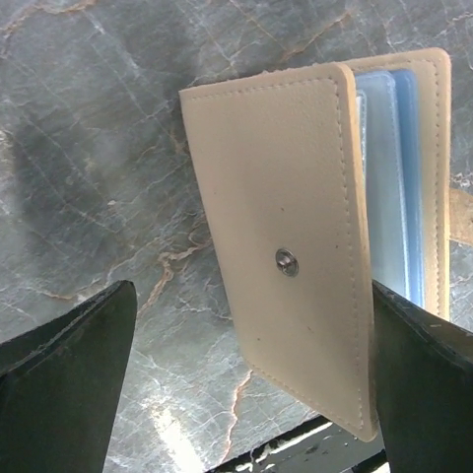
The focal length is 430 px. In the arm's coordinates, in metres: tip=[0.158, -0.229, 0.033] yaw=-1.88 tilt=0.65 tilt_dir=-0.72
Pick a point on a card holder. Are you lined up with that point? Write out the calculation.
Card holder: pixel (271, 122)
Going straight down, the gripper lands at: (237, 280)
Error right in the image ≈ 0.002 m
Error up in the image ≈ 0.057 m
Image right, in the arm's axes = (cos(yaw), sin(yaw)) = (cos(-1.88), sin(-1.88)) = (-0.304, -0.953)
Image up, in the arm's axes = (-sin(yaw), cos(yaw)) = (0.953, -0.304)
Move = error right · image right + error up · image up = 0.002 · (-0.304, -0.953) + 0.057 · (0.953, -0.304) = (0.054, -0.019) m
Goal = tip + move = (0.158, -0.229) + (0.054, -0.019) = (0.212, -0.248) m
Length of the move = √(0.054² + (-0.019)²) = 0.057 m
Lined up (within 0.02 m)? 0.057 ≥ 0.02, so no
